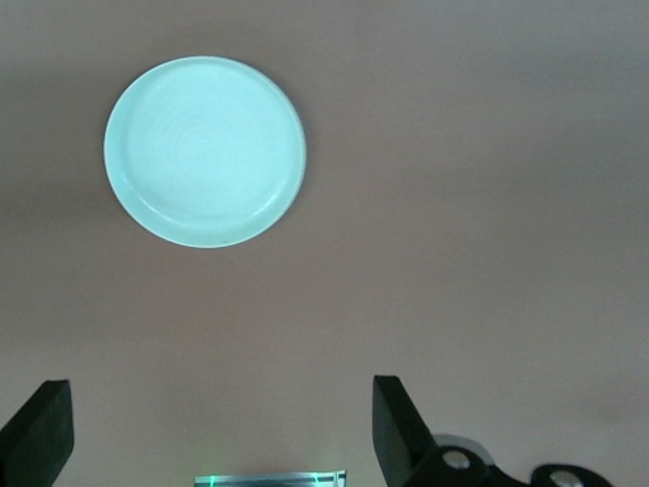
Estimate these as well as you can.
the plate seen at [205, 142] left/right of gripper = left
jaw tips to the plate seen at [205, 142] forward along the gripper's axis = 0.328 meters
